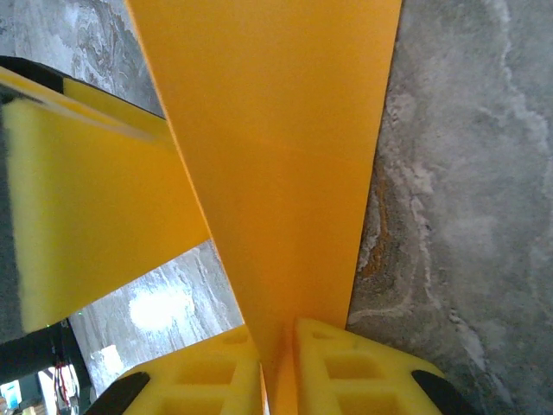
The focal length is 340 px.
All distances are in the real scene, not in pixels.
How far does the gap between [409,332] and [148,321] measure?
16.2 centimetres

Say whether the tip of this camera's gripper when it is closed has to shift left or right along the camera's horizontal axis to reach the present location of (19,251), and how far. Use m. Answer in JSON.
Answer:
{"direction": "left", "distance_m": 0.040}

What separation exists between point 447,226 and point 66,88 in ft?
0.388

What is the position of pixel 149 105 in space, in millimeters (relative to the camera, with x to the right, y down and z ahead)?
(-60, -49, 159)

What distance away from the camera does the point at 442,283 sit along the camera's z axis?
0.067 m

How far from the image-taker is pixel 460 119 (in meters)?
0.062

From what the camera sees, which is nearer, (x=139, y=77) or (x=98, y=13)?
(x=139, y=77)

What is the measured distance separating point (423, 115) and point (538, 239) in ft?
0.097

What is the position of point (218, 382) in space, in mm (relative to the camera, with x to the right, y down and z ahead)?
(-12, 36, 69)

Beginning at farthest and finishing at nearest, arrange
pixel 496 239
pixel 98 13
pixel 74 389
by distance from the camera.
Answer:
pixel 74 389
pixel 98 13
pixel 496 239

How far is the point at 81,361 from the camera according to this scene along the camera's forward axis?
0.349 meters

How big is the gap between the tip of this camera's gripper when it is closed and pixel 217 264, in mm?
46

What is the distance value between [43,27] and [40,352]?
337mm

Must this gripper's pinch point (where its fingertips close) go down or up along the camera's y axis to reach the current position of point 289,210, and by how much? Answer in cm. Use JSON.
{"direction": "up", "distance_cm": 3.5}

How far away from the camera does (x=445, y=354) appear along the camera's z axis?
68 mm

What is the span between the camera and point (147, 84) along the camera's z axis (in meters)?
0.158

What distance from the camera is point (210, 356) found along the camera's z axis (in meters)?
0.071

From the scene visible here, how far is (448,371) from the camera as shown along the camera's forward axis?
6.8 cm

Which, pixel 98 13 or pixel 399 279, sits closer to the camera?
pixel 399 279

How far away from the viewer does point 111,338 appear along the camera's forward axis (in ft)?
0.833

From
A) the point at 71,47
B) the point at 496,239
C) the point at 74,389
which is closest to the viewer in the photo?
the point at 496,239

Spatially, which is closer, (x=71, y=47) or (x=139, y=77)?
(x=139, y=77)

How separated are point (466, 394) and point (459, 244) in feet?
0.099

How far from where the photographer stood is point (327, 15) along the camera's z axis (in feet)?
0.227

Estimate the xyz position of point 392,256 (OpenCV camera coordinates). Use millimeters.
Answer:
(26, 11, 75)

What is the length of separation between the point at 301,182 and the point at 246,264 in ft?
0.072

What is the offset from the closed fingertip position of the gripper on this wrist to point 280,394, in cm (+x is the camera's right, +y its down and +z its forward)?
(0.0, 1.1, -0.9)
